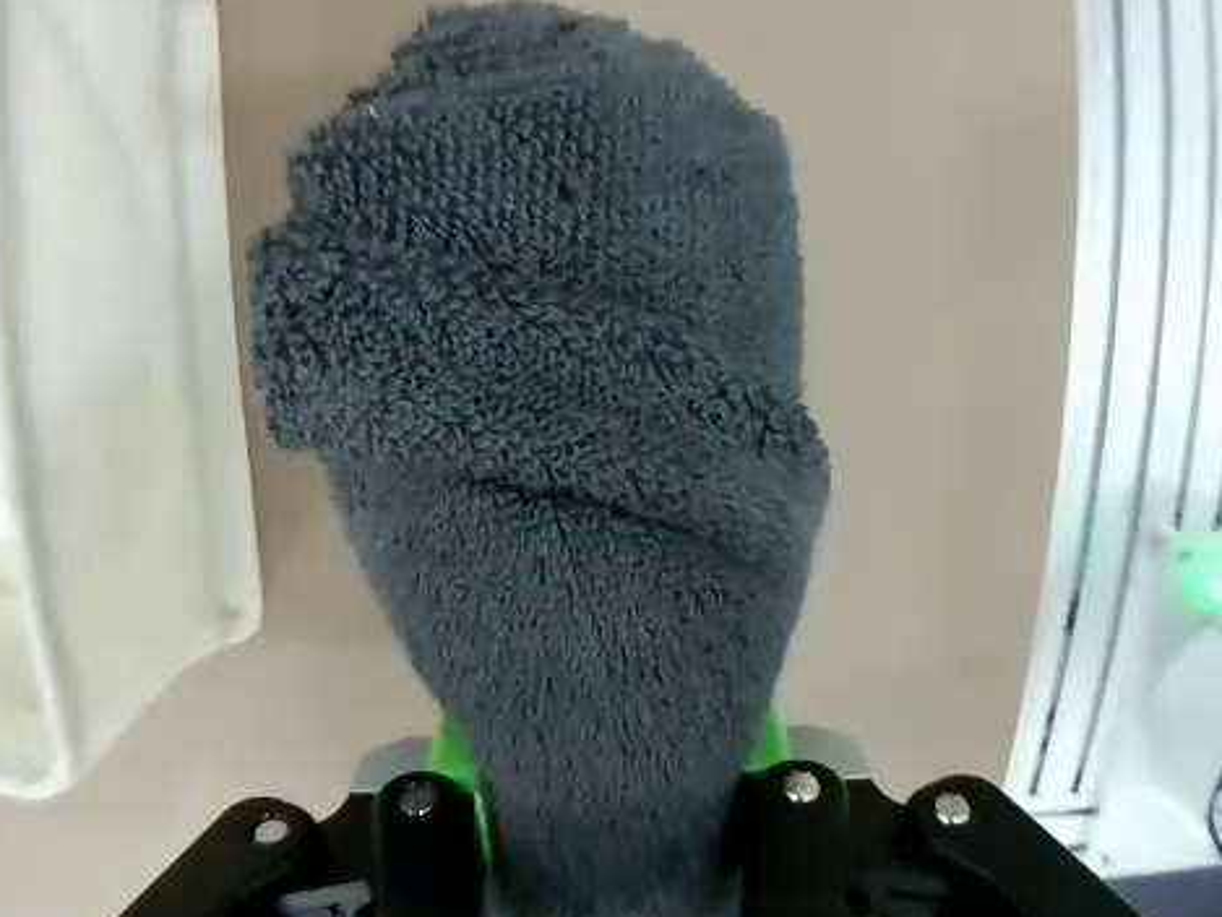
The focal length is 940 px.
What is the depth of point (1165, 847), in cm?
49.6
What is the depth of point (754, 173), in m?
0.10
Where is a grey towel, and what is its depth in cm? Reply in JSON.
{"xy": [548, 433], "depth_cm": 9.5}
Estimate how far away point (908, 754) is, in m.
0.36
